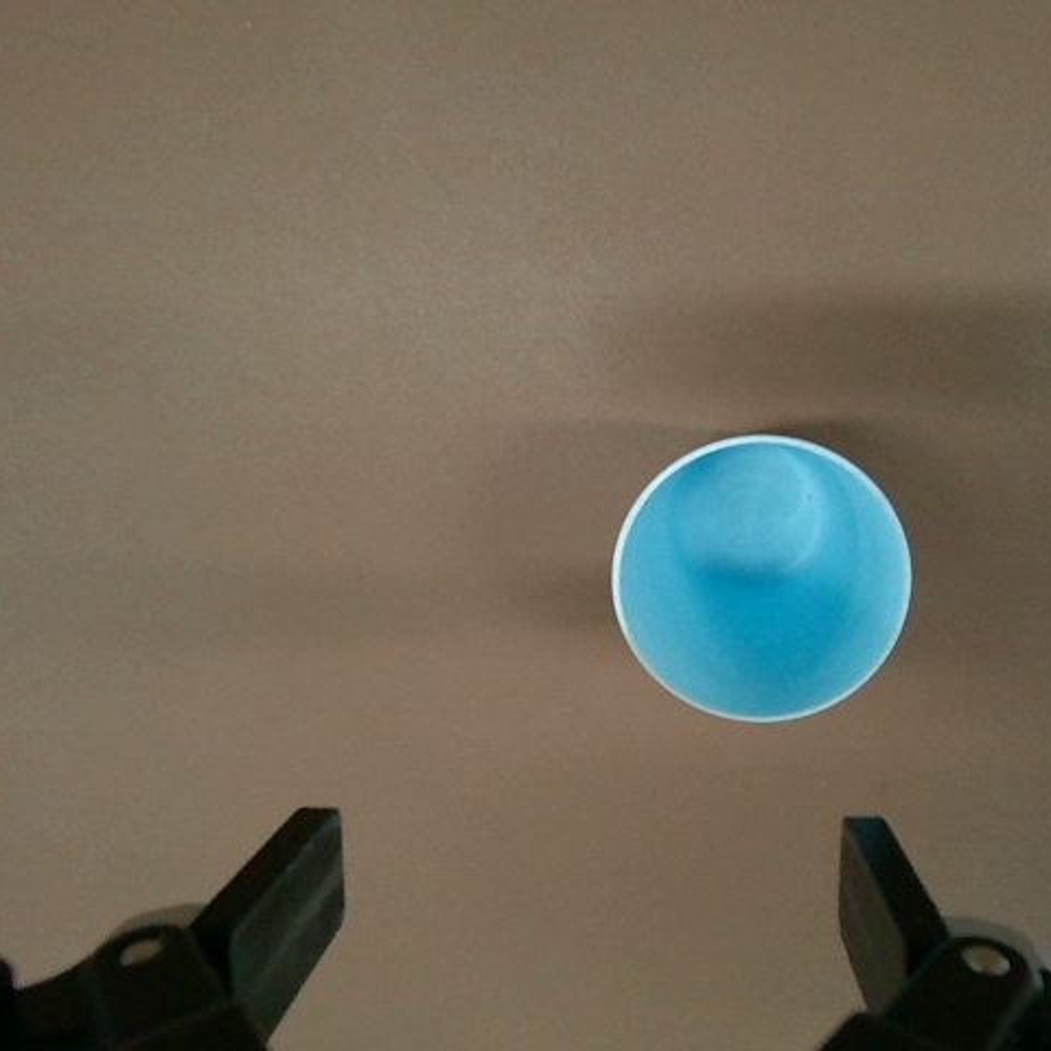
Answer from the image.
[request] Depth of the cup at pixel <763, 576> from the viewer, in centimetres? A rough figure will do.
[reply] The depth of the cup at pixel <763, 576> is 30 cm.
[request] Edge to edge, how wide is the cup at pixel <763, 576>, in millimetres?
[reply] The breadth of the cup at pixel <763, 576> is about 77 mm.
